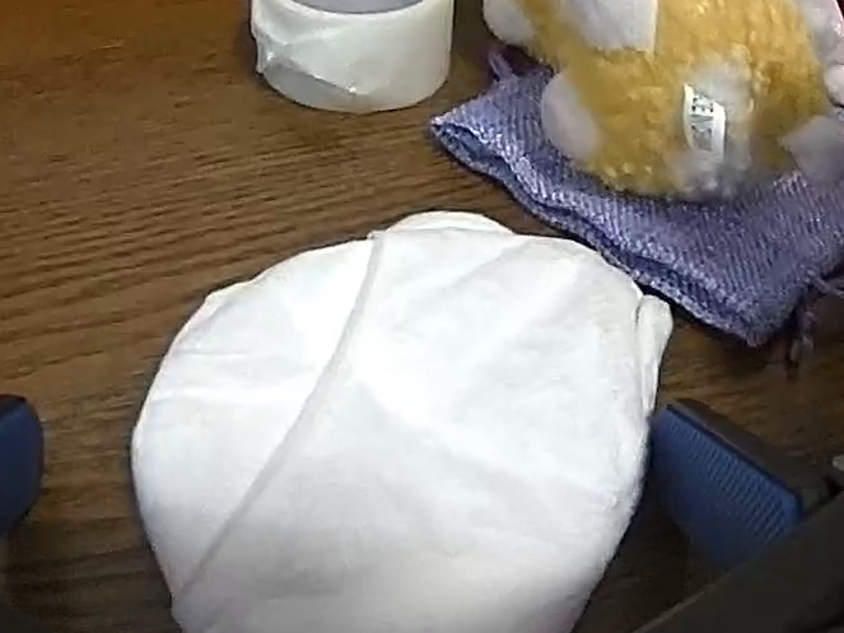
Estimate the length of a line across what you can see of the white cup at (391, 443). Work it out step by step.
Real size ≈ 7.4 cm
Opposite edges: (131, 443), (647, 443)
Apparent size = 647 - 131 = 516 px
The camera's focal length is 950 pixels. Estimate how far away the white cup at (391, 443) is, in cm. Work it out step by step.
Distance from the camera = focal length * real size / apparent size = 950 * 7.4 / 516 = 13.6 cm
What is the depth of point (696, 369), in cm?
16.9
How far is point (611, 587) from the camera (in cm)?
13.1
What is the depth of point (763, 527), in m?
0.099
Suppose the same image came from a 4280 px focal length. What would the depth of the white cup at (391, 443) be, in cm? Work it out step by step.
Distance from the camera = focal length * real size / apparent size = 4280 * 7.4 / 516 = 61.4 cm
